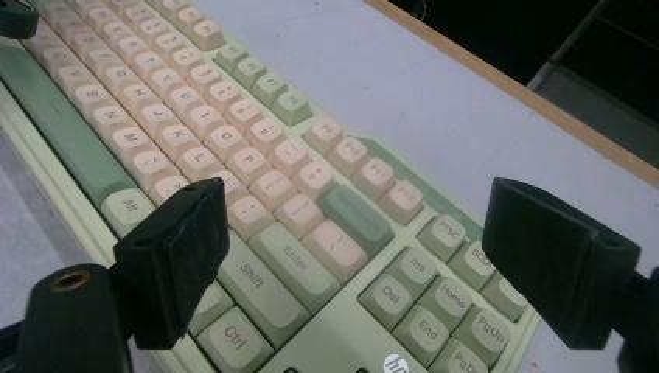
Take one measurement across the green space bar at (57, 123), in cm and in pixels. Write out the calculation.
Physical span ≈ 1.8 cm
Edge pixels: (42, 135), (75, 110)
Span in the image = √((75 − 42)² + (135 − 110)²) = 41 px
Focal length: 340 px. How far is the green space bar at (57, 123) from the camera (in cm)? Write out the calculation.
Depth = focal length × physical span / span in the image = 340 × 1.8 / 41 = 14.9 cm
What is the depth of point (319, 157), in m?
0.18
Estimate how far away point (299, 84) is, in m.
0.28
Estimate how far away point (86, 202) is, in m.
0.14
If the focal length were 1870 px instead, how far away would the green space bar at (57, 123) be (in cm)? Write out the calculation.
Depth = focal length × physical span / span in the image = 1870 × 1.8 / 41 = 82.1 cm
